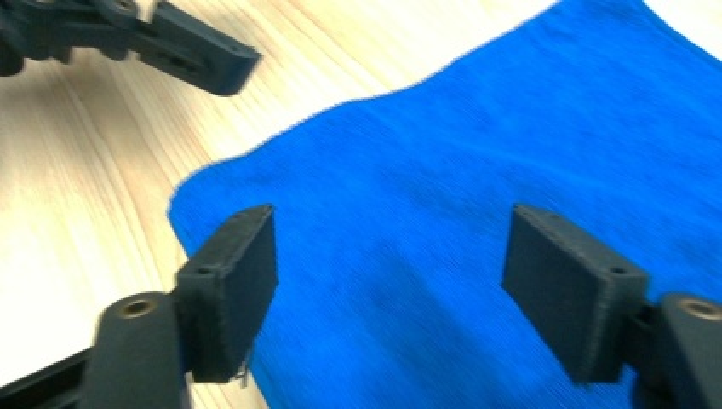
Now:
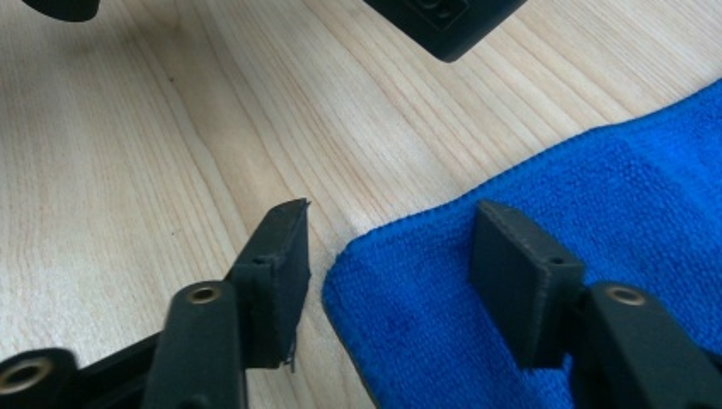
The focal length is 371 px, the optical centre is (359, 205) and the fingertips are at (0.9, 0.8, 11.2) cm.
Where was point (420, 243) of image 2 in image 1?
[231, 178]
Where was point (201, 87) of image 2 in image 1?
[102, 102]
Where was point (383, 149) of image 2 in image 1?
[220, 128]
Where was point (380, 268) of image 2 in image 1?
[203, 195]
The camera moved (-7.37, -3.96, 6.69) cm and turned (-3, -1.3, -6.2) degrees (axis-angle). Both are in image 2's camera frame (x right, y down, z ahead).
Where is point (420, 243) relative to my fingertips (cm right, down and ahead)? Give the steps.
Match in image 1: (231, 178)
Lens distortion: small
Corrected for the turn = (231, 178) rotated by (3, 1.3, 6.2) degrees = (244, 145)
Disparity in x = 244 - 420 = -176 px
Pixels from centre = 244 - 359 = -115 px
Depth = (focal length · move right - pixels from centre · move ahead) / disparity = (371 · (-7.37) - (-115) · 6.69) / (-176) = (-2734.27 - (-769.35)) / (-176) = -1964.92 / (-176) = 11.2 cm
Right of the camera = (x - centre x) · depth / focal length = (420 - 359) · 11.2 / 371 = 1.8 cm
Down from the camera = (y - centre y) · depth / focal length = (243 - 205) · 11.2 / 371 = 1.1 cm
From the fingertips = (right, down, depth) - fingertips = (1.8, 1.1, 11.2) - (0.9, 0.8, 11.2) = (0.9, 0.3, 0.0) cm
Between the fingers? yes
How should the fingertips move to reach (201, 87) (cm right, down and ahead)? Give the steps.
Match in image 1: (102, 102)
Lens distortion: small
Corrected for the turn = (102, 102) rotated by (3, 1.3, 6.2) degrees = (123, 56)
Disparity in x = 123 - 201 = -78 px
Pixels from centre = 123 - 359 = -236 px
Depth = (focal length · move right - pixels from centre · move ahead) / disparity = (371 · (-7.37) - (-236) · 6.69) / (-78) = (-2734.27 - (-1578.84)) / (-78) = -1155.43 / (-78) = 14.8 cm
Right of the camera = (x - centre x) · depth / focal length = (201 - 359) · 14.8 / 371 = -6.3 cm
Down from the camera = (y - centre y) · depth / focal length = (87 - 205) · 14.8 / 371 = -4.7 cm
From the fingertips = (right, down, depth) - fingertips = (-6.3, -4.7, 14.8) - (0.9, 0.8, 11.2) = (-7.2, -5.5, 3.6) cm
Between the fingers? no
